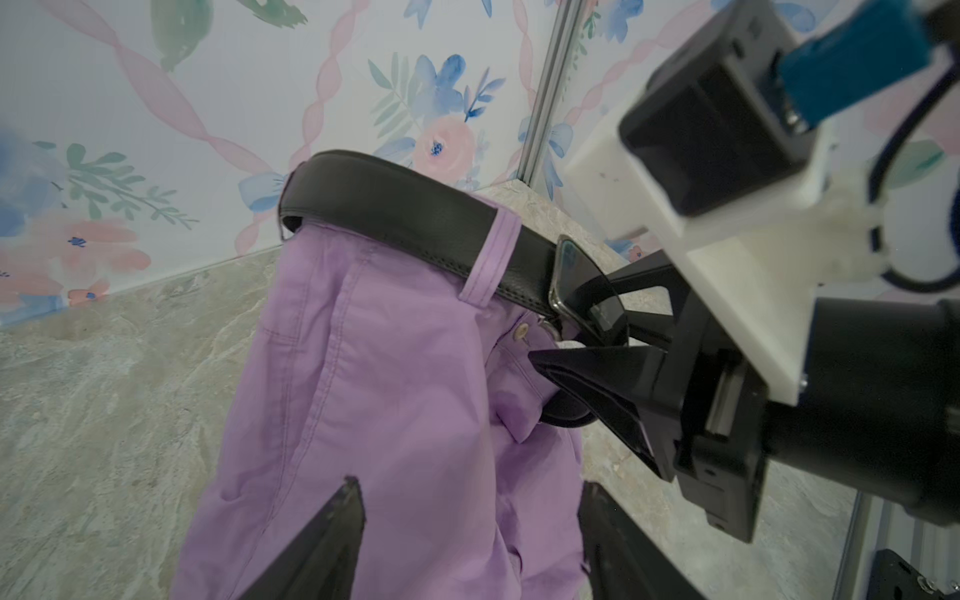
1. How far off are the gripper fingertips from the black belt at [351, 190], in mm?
123 millimetres
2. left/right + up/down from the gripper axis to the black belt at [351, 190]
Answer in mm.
left 53 millimetres, up 64 millimetres
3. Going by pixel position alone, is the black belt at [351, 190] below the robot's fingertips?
no
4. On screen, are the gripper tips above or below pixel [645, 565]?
above
